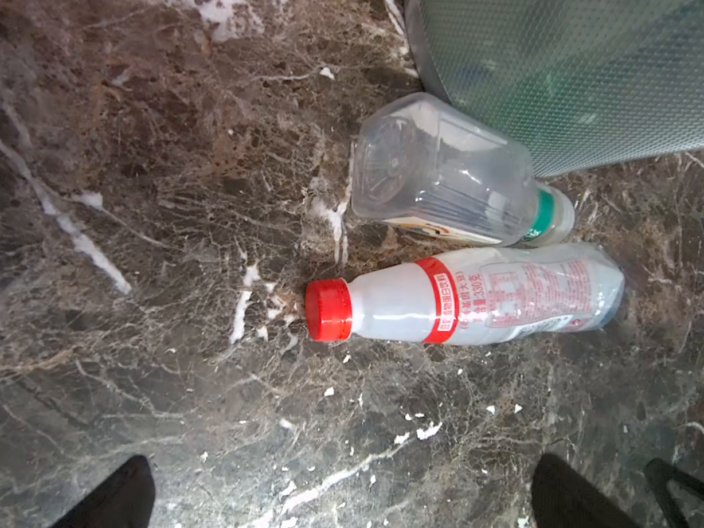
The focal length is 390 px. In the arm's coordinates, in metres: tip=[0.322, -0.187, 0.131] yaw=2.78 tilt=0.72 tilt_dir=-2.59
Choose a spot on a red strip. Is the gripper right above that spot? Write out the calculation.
Red strip: pixel (448, 308)
Where the gripper would land: (226, 380)
Offset right in the image ≈ 0.104 m
Offset up in the image ≈ 0.033 m
Image right, in the arm's axes = (cos(yaw), sin(yaw)) = (cos(2.78), sin(2.78)) = (-0.935, 0.354)
Image up, in the arm's axes = (-sin(yaw), cos(yaw)) = (-0.354, -0.935)
Move = offset right * image right + offset up * image up = 0.104 * (-0.935, 0.354) + 0.033 * (-0.354, -0.935) = (-0.109, 0.006) m
Goal = tip + move = (0.322, -0.187) + (-0.109, 0.006) = (0.213, -0.181) m
Distance to move = sqrt((-0.109)^2 + 0.006^2) = 0.109 m
Lined up (within 0.02 m)? 0.109 >= 0.02, so no
